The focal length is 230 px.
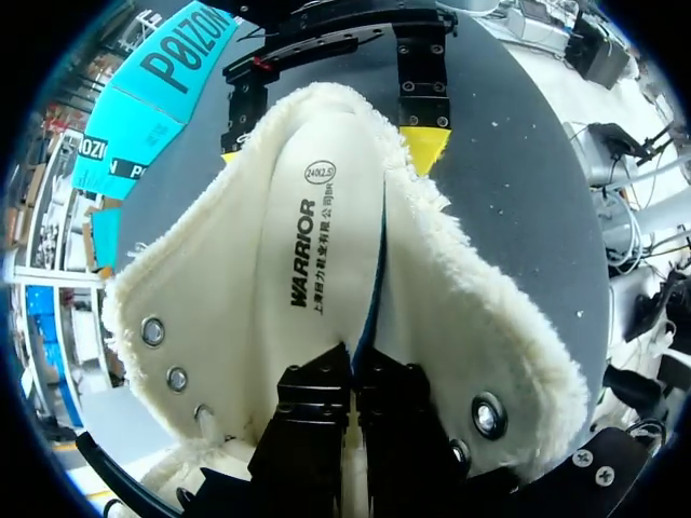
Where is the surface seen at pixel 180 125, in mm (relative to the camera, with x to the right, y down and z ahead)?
(-223, -183, 192)

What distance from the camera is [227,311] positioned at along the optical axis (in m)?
0.091

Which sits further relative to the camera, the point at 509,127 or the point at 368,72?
the point at 368,72

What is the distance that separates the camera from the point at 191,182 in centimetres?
16.7

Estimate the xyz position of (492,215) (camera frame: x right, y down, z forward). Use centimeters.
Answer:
(7.5, -2.7, 10.3)

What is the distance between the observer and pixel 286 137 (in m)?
0.104

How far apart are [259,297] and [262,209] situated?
0.147 feet

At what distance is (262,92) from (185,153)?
15.5 cm

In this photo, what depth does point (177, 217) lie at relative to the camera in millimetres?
169

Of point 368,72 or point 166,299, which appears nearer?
point 166,299

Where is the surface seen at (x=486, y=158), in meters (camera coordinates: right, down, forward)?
(0.077, -0.062, 0.104)

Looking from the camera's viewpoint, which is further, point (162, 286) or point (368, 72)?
point (368, 72)

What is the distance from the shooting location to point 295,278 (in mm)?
107

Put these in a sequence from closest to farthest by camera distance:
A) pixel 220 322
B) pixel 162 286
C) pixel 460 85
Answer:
1. pixel 162 286
2. pixel 220 322
3. pixel 460 85

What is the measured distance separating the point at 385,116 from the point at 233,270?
0.124m

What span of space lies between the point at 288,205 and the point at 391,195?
0.051m

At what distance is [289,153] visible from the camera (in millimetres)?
106

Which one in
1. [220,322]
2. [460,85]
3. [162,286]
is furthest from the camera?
[460,85]

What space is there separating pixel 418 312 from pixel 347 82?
0.533 ft

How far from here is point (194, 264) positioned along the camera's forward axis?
7.2cm

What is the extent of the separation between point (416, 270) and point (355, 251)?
3.2 centimetres

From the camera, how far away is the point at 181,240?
64 millimetres

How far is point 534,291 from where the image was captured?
94 millimetres
